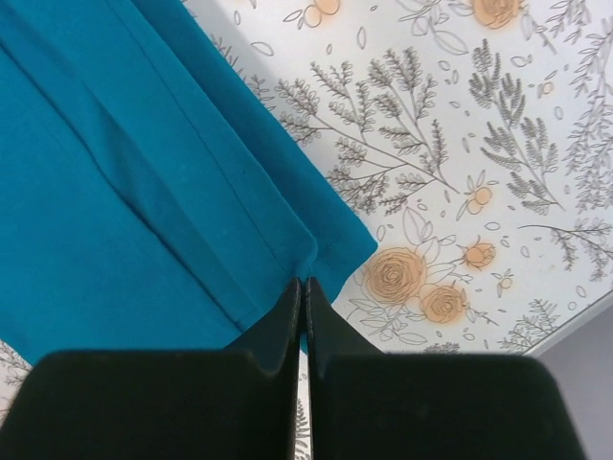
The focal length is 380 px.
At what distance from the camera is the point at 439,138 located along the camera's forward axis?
0.695 ft

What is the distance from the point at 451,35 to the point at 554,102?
0.073m

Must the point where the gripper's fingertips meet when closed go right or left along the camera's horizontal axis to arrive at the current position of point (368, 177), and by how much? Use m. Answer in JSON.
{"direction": "right", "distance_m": 0.036}

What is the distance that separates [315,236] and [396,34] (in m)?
0.113

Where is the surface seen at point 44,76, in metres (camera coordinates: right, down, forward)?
(-0.127, -0.076, 0.179)

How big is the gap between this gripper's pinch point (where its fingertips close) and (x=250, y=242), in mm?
64

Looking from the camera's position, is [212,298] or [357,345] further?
[212,298]

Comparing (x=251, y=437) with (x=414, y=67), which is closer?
(x=251, y=437)

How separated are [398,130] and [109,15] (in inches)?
5.98

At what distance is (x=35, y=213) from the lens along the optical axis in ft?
0.651

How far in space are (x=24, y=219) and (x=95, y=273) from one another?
0.148 feet

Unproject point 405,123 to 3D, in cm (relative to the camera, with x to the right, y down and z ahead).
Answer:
(5.5, -6.1, 20.7)

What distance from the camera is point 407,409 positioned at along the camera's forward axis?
0.100ft

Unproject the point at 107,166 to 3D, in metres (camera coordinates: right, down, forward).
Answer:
(-0.103, -0.035, 0.193)

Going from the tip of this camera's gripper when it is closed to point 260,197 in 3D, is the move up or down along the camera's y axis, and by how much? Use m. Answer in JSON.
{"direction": "up", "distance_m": 0.038}

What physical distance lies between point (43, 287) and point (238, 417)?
229 millimetres

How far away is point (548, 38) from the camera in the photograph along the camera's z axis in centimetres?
20.1

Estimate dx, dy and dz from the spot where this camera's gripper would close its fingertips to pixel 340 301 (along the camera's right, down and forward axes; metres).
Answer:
(0.023, 0.023, 0.089)

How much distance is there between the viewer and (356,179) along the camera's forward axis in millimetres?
214

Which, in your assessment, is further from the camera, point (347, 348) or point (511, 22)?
point (511, 22)

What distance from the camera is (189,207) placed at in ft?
0.648

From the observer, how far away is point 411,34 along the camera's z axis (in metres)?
0.193

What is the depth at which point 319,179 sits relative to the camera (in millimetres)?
202

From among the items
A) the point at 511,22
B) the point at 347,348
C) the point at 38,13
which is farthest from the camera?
the point at 511,22

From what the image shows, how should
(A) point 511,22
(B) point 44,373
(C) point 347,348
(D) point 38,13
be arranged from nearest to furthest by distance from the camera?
(B) point 44,373 → (C) point 347,348 → (D) point 38,13 → (A) point 511,22

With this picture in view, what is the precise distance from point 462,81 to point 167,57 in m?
0.153

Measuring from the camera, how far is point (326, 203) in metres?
0.206
